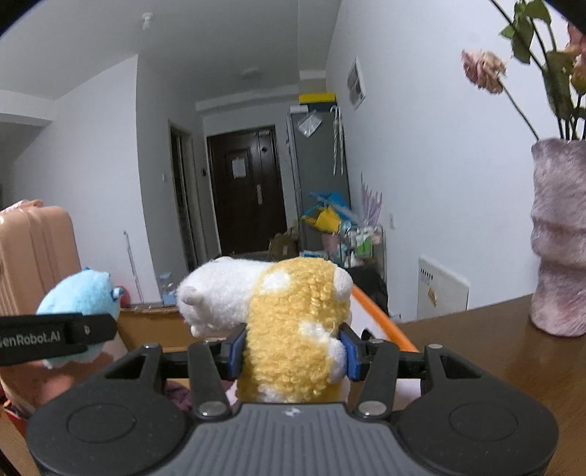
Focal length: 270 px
Question: Distance, the surface at (324, 71) to the blue plush located at (81, 297)?
a. 372.3 cm
b. 584.1 cm
Answer: a

Question: What is the distance between the camera and the surface at (324, 71)?
a. 976.9 cm
b. 285.1 cm
c. 527.8 cm
Answer: b

Question: At what distance from the camera does the blue plush located at (81, 297) appear?
a. 8.0 cm
b. 14.0 cm
c. 4.6 cm
Answer: b

Question: what is distance of the surface at (445, 69) to the camera
a. 64.6 cm
b. 115.6 cm
Answer: a

Question: Can you tell me whether the surface at (424, 207) or the surface at (267, 384) is closer to the camera?
a. the surface at (267, 384)
b. the surface at (424, 207)
Answer: a

Question: Depth of the surface at (102, 124) from the viewer?
a. 91.9 cm
b. 200.3 cm
Answer: b

Question: Say whether the surface at (103, 238) is located less than 100 cm from the camera that shot this.
a. Yes
b. No
Answer: b

